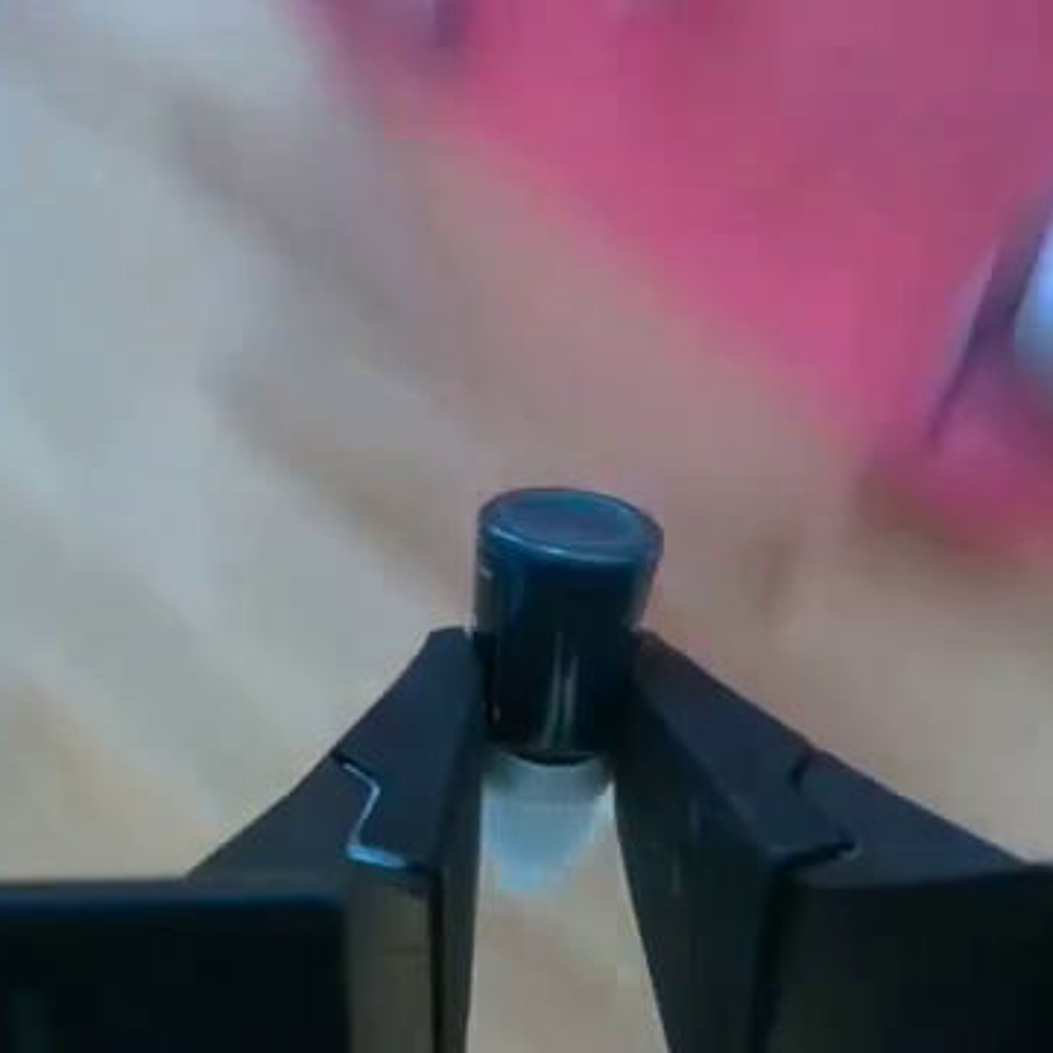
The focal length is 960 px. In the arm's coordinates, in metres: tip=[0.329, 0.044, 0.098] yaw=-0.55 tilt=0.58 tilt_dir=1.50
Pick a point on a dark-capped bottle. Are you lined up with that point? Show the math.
Dark-capped bottle: pixel (563, 633)
Where the gripper would land: (566, 686)
Error right in the picture ≈ 0.004 m
Error up in the picture ≈ 0.006 m
Picture right, in the arm's axes = (cos(yaw), sin(yaw)) = (cos(-0.55), sin(-0.55)) = (0.853, -0.523)
Picture up, in the arm's axes = (-sin(yaw), cos(yaw)) = (0.523, 0.853)
Move = error right × picture right + error up × picture up = 0.004 × (0.853, -0.523) + 0.006 × (0.523, 0.853) = (0.007, 0.003) m
Goal = tip + move = (0.329, 0.044) + (0.007, 0.003) = (0.336, 0.047) m
Length of the move = √(0.007² + 0.003²) = 0.008 m
Lined up (within 0.02 m)? 0.008 < 0.02, so yes
